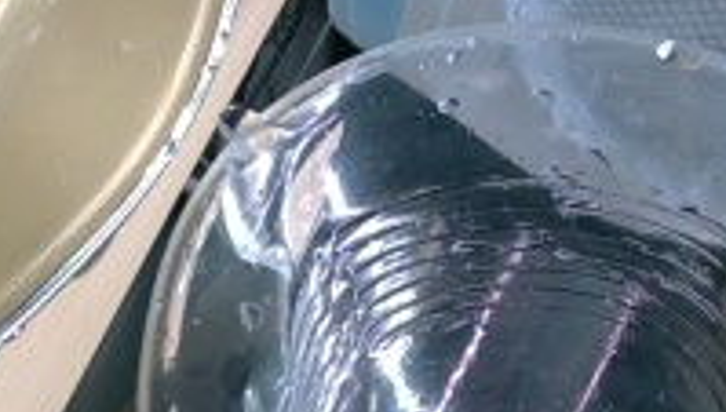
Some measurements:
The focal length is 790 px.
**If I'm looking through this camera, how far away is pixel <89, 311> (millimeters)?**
502 millimeters

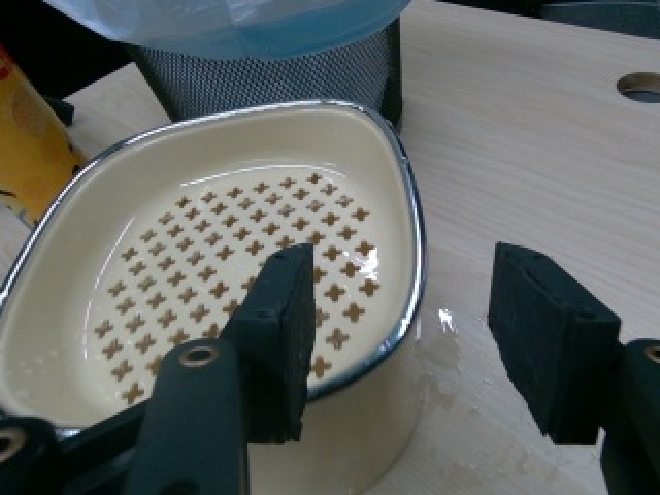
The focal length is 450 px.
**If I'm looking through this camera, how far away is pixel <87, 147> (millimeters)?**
475 millimeters

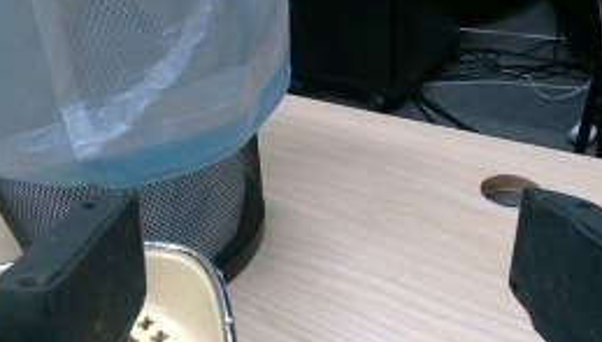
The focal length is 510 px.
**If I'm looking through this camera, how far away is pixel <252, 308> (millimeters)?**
349 millimeters

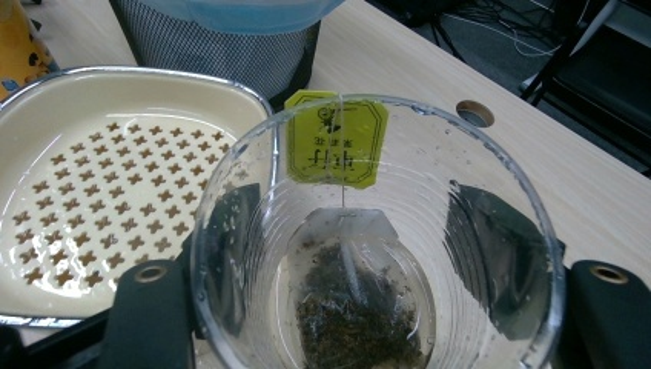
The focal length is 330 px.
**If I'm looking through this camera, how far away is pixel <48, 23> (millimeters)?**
411 millimeters

